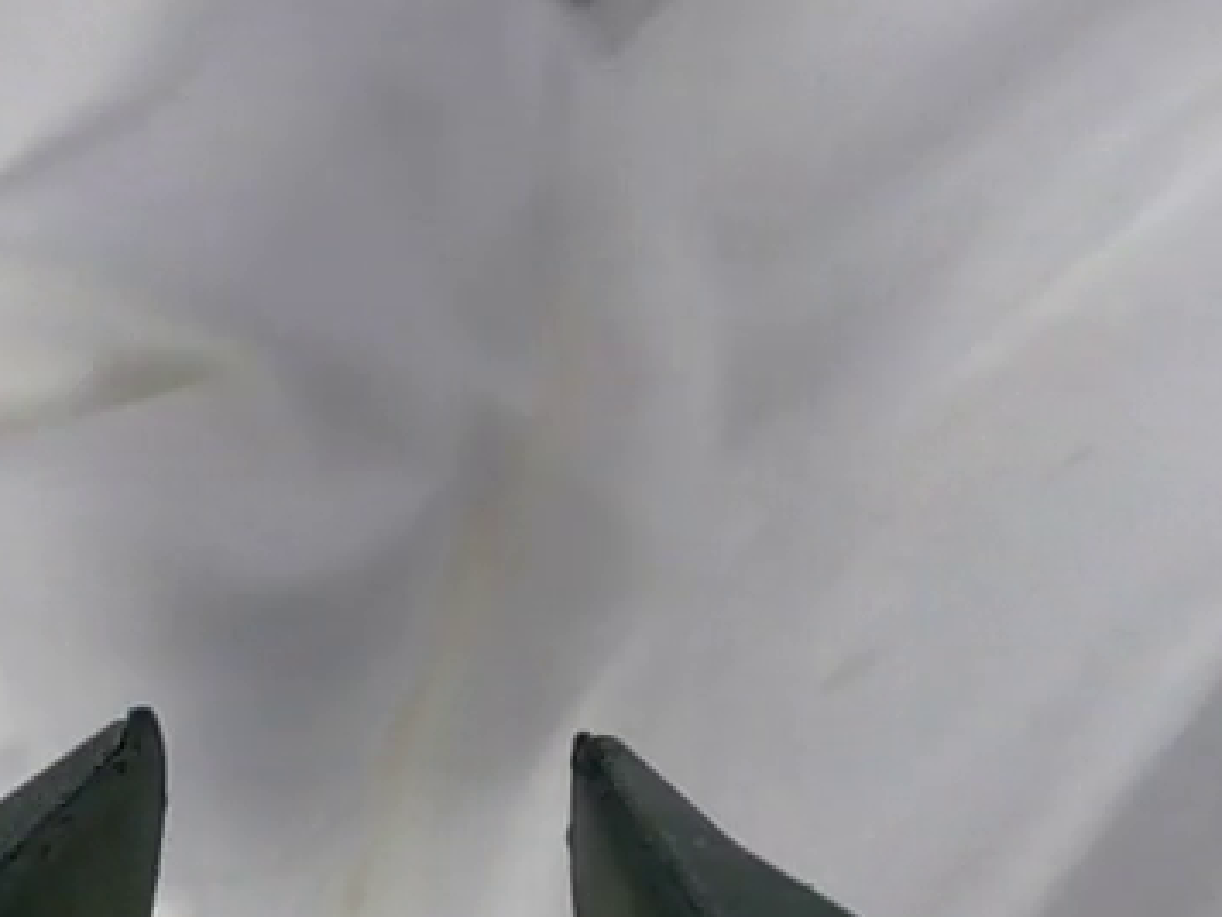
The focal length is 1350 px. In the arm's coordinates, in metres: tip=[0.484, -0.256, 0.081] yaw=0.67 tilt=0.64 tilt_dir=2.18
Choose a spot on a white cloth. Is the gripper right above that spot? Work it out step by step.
White cloth: at (907, 365)
Where the gripper would land: (363, 642)
Error right in the picture ~ 0.081 m
Error up in the picture ~ 0.040 m
Picture right, in the arm's axes = (cos(yaw), sin(yaw)) = (cos(0.67), sin(0.67)) = (0.784, 0.621)
Picture up, in the arm's axes = (-sin(yaw), cos(yaw)) = (-0.621, 0.784)
Move = error right * picture right + error up * picture up = 0.081 * (0.784, 0.621) + 0.040 * (-0.621, 0.784) = (0.039, 0.082) m
Goal = tip + move = (0.484, -0.256) + (0.039, 0.082) = (0.523, -0.174) m
Length of the move = sqrt(0.039**2 + 0.082**2) = 0.091 m
Lined up (within 0.02 m)? 0.091 >= 0.02, so no
